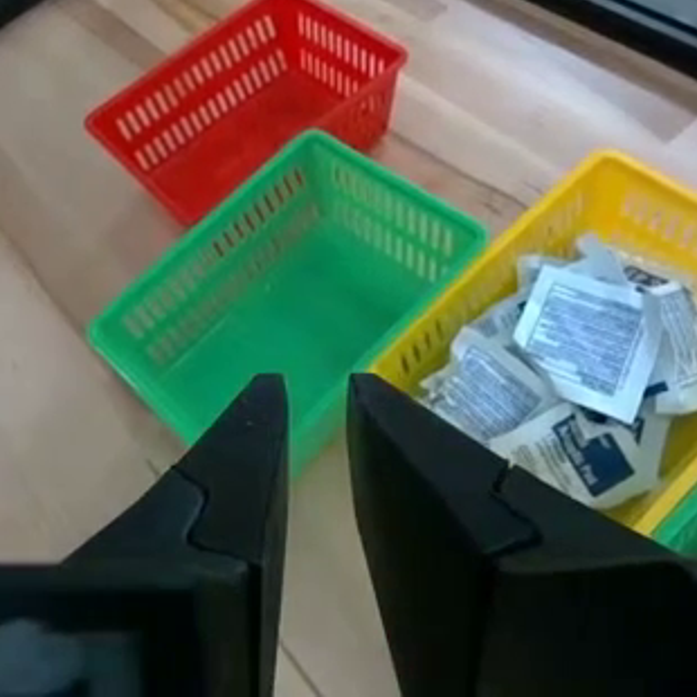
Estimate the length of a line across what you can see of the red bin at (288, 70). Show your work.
Actual size: about 15.9 cm
Opposite edges: (149, 188), (369, 32)
Size in pixels = sqrt((369 - 149)^2 + (188 - 32)^2) = 270 px
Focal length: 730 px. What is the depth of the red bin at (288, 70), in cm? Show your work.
Distance from the camera = focal length * actual size / size in pixels = 730 * 15.9 / 270 = 43.0 cm
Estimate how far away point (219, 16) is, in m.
0.537
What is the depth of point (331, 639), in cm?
29.3
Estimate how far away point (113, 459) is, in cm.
35.9
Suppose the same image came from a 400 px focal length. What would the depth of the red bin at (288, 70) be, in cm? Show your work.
Distance from the camera = focal length * actual size / size in pixels = 400 * 15.9 / 270 = 23.6 cm
